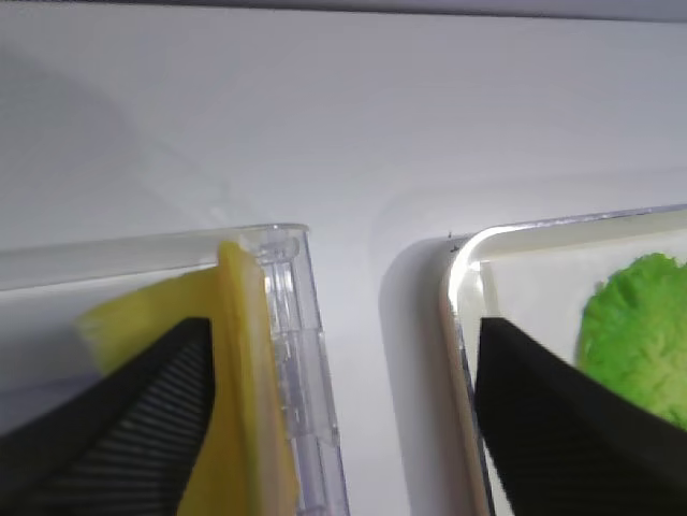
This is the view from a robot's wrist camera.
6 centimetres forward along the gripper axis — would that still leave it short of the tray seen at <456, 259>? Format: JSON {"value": true}
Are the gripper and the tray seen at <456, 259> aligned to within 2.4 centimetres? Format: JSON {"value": false}
